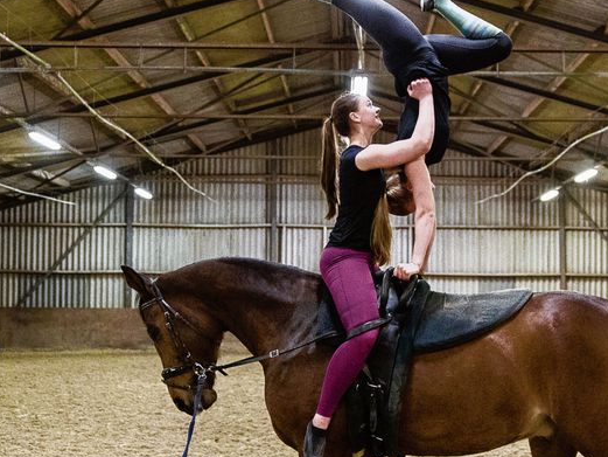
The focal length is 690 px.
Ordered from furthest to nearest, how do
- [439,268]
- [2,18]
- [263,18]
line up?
1. [439,268]
2. [263,18]
3. [2,18]

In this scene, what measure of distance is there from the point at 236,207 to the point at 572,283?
36.2 feet

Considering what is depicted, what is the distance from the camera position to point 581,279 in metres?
21.2

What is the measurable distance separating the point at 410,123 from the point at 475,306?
3.22 feet

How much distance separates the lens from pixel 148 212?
2247 centimetres

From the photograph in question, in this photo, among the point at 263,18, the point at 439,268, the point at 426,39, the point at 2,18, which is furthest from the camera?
the point at 439,268

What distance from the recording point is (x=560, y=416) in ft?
10.0

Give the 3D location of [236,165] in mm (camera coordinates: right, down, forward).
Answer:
(-2069, -1992, 22492)

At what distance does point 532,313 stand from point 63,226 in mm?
21377

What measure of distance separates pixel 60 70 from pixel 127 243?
10720 millimetres

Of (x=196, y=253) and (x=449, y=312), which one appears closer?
(x=449, y=312)

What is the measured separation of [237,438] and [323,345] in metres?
5.23

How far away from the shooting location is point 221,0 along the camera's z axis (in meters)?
12.9

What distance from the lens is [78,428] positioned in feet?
28.7

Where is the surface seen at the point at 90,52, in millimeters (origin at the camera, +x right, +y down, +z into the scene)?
(-4152, -3467, 14263)

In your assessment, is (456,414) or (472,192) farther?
(472,192)

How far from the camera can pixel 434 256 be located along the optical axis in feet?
70.2

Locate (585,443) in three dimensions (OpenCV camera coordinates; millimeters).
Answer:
(1299, 989, 3001)

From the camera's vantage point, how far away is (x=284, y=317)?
3.42 m

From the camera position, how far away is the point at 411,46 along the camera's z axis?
113 inches

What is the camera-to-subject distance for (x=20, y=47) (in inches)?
412

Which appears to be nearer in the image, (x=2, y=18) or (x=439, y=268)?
(x=2, y=18)

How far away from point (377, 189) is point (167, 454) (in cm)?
525
